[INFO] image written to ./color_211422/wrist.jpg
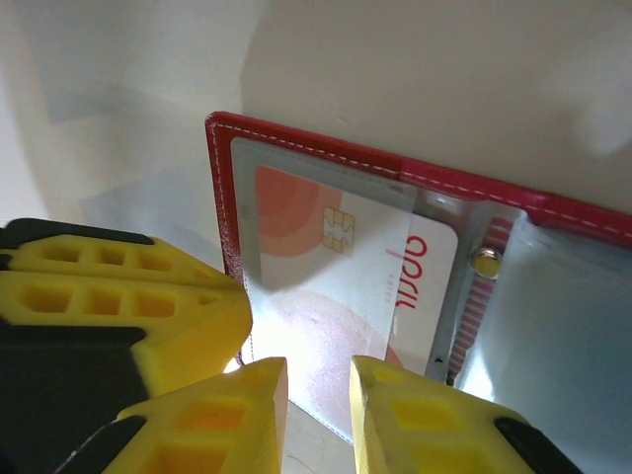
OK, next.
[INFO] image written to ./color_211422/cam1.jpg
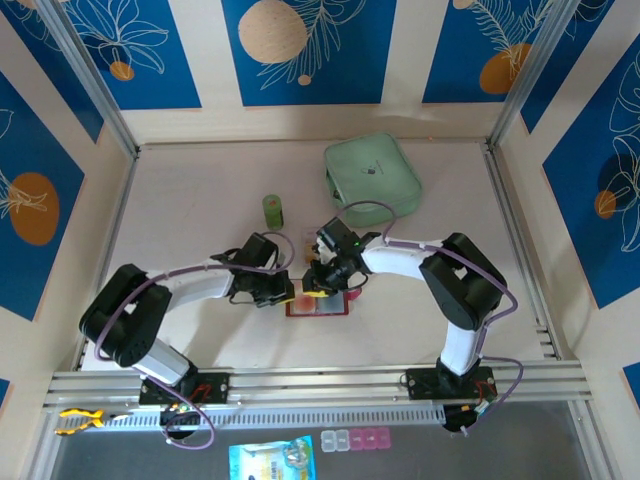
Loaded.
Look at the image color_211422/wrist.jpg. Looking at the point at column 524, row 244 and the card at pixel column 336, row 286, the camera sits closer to the point at column 524, row 244.
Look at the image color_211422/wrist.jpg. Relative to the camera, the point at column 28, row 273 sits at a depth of 9.4 centimetres.
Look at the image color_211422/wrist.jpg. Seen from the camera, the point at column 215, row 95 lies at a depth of 11.1 centimetres.
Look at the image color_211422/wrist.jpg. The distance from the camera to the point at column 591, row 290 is 6.4 centimetres.
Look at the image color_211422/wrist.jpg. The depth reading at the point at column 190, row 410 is 6.9 centimetres.
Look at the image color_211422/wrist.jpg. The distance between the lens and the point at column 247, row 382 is 7.7 centimetres.
